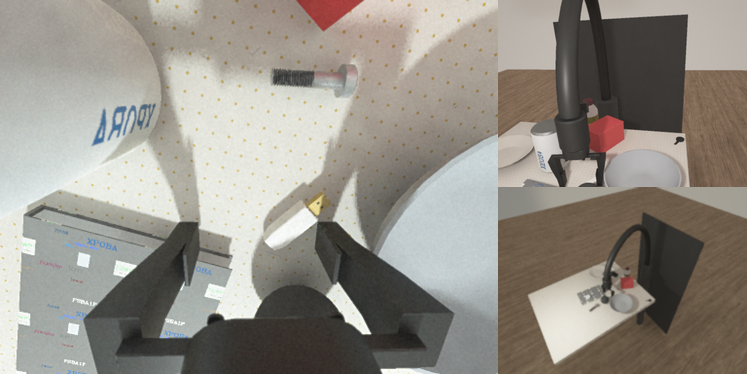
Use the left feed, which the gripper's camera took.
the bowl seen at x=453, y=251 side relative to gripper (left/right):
right
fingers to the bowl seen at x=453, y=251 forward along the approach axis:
0.7 centimeters
